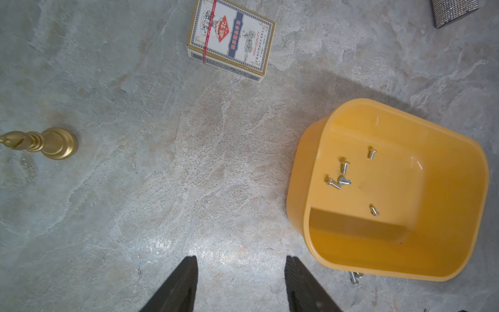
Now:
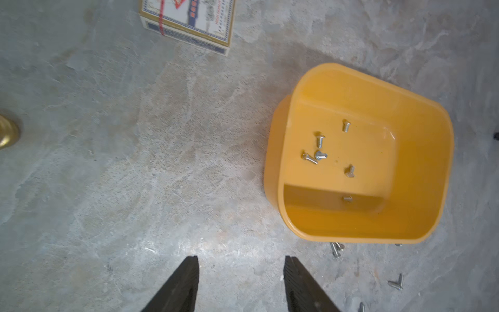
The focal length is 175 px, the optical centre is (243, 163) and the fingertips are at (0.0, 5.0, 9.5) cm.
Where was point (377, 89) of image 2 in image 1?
[408, 123]
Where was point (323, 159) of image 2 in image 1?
[347, 185]
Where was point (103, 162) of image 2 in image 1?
[143, 174]
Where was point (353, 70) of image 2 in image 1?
[385, 105]
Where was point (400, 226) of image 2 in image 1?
[425, 259]
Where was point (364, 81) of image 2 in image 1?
[395, 115]
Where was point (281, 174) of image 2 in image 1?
[308, 198]
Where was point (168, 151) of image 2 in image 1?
[200, 168]
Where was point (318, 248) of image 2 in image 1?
[335, 273]
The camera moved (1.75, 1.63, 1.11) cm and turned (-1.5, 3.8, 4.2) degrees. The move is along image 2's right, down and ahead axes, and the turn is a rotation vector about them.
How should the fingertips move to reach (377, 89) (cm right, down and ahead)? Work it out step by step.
Same point in image 1: (408, 123)
Lens distortion: small, but non-square pixels can throw off triangulation
Depth by eye ≈ 18.9 cm
Right of the camera ≈ 14.6 cm
Down from the camera ≈ -7.5 cm
Offset = (right, down, depth) − fingertips = (14.6, -7.5, 18.9) − (0.0, 5.0, 9.5) = (14.6, -12.5, 9.4) cm
Between the fingers? no
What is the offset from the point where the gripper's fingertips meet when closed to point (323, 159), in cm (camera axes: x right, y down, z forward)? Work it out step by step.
Same point in image 1: (347, 185)
Lens distortion: small, but non-square pixels can throw off triangulation
Depth by eye ≈ 24.2 cm
Right of the camera = (x − centre x) × depth ÷ focal length = (323 − 243) × 24.2 ÷ 175 = 11.1 cm
Down from the camera = (y − centre y) × depth ÷ focal length = (159 − 163) × 24.2 ÷ 175 = -0.6 cm
Offset = (right, down, depth) − fingertips = (11.1, -0.6, 24.2) − (0.0, 5.0, 9.5) = (11.1, -5.6, 14.7) cm
Between the fingers? no
